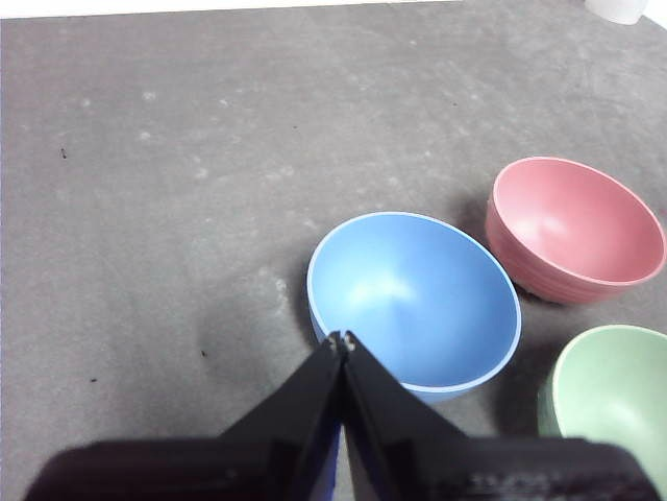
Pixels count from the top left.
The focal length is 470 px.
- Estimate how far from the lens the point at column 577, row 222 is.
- 48.5cm
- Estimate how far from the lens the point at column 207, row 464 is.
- 5.4cm
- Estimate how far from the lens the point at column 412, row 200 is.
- 50.2cm
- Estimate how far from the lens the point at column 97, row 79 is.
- 56.1cm
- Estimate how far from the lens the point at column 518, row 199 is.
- 49.0cm
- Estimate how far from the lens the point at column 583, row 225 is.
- 48.1cm
